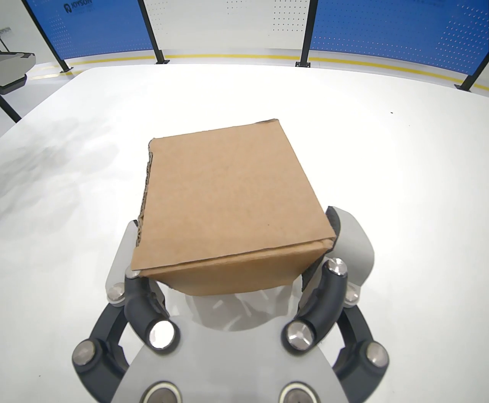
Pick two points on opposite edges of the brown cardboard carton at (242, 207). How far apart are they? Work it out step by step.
Actual size ≈ 8.4 cm
Edges: (138, 225), (316, 196)
Size in pixels = √((316 - 138)² + (225 - 196)²) = 180 px
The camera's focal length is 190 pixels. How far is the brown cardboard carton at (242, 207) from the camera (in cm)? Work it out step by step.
Distance from the camera = focal length × actual size / size in pixels = 190 × 8.4 / 180 = 8.9 cm
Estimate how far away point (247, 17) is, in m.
1.472
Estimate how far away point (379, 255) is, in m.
0.152
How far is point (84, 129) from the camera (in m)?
0.296
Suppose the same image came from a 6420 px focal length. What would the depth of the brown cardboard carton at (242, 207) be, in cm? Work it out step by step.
Distance from the camera = focal length × actual size / size in pixels = 6420 × 8.4 / 180 = 299.6 cm
